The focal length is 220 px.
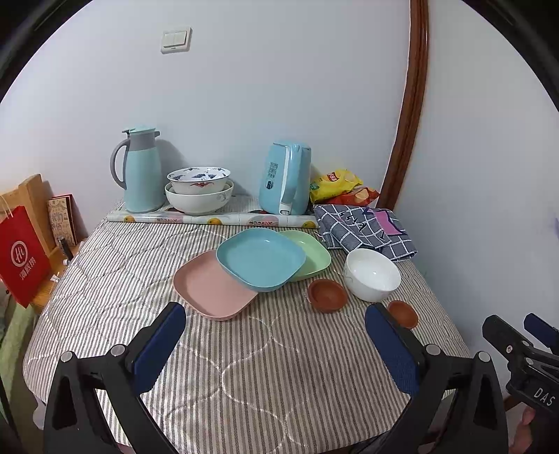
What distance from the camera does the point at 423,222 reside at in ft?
1.956

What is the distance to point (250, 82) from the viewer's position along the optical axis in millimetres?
499

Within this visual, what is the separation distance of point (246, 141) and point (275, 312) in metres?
0.506

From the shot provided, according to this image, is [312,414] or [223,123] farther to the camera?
[223,123]

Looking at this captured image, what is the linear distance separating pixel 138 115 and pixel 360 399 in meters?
0.868

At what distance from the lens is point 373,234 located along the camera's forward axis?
0.529 m

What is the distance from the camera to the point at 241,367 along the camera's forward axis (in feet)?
0.846

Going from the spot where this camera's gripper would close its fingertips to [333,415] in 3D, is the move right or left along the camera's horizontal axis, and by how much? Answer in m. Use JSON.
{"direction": "right", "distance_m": 0.076}

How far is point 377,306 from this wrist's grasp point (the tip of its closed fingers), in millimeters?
61

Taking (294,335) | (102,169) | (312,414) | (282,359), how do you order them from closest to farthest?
1. (312,414)
2. (282,359)
3. (294,335)
4. (102,169)

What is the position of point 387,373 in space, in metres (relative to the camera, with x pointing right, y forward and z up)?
(0.176, 0.261, -0.207)

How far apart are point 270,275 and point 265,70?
57.6 centimetres

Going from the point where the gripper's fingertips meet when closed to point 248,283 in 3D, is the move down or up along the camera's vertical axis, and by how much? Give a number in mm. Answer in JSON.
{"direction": "down", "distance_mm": 26}

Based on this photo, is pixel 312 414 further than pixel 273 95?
No

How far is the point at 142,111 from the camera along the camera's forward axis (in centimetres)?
47.6

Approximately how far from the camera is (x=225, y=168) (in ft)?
2.101

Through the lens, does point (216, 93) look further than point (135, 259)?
Yes

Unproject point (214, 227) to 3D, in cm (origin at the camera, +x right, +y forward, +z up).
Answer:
(-15.4, 52.1, 3.8)

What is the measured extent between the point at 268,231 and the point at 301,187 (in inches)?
7.87

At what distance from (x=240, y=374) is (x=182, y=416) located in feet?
0.335

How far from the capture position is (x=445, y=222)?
19.67 inches

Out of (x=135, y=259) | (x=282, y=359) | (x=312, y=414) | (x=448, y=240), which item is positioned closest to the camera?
(x=312, y=414)

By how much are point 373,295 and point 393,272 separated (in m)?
0.087

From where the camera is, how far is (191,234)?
1.593ft

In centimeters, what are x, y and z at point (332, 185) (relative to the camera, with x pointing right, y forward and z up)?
(17.2, 62.3, 17.4)

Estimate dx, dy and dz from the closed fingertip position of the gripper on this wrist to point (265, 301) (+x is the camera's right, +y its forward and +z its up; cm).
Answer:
(-1.8, 23.2, -6.6)

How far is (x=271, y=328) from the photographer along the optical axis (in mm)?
319
